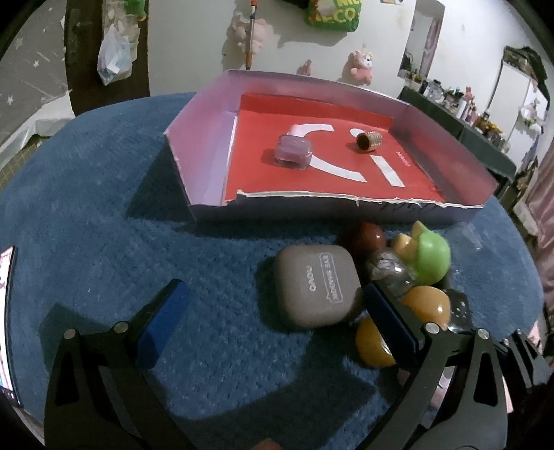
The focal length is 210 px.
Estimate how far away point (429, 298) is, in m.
0.091
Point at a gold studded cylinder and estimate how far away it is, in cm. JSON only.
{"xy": [370, 141], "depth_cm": 23.7}
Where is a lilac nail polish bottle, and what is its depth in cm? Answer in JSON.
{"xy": [293, 152], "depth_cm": 19.1}
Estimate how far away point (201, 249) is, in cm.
13.2
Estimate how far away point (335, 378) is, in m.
0.088
